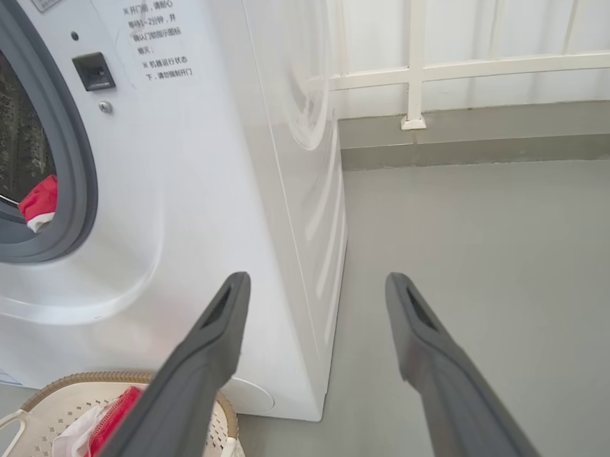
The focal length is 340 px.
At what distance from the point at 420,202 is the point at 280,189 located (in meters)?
0.717

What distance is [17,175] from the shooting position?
1.954 ft

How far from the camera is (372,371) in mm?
545

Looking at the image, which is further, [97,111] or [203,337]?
[97,111]

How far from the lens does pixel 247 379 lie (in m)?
0.413

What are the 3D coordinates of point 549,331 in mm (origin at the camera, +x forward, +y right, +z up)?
(556, 412, -174)

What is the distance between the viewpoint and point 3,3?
21.8 centimetres

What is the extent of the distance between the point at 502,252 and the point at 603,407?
1.138 feet

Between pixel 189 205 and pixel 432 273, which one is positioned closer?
pixel 189 205

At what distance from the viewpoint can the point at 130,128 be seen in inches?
10.03

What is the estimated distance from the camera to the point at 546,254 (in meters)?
0.706

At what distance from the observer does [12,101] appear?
61.6 cm

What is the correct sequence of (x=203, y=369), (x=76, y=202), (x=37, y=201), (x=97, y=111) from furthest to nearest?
1. (x=37, y=201)
2. (x=76, y=202)
3. (x=97, y=111)
4. (x=203, y=369)

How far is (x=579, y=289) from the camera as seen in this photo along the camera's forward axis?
61.9 centimetres

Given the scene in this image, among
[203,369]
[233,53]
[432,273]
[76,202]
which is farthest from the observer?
[432,273]

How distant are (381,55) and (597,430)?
110.9 centimetres

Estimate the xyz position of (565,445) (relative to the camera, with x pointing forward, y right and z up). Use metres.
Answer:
(0.415, 0.344, -0.285)

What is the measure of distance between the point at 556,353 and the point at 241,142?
0.589 m

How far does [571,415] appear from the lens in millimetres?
444

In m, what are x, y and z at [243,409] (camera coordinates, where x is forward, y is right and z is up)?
(0.472, -0.091, -0.262)

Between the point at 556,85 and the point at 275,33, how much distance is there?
4.127 ft

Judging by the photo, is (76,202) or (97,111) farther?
(76,202)

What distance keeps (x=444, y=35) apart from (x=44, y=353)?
4.205ft
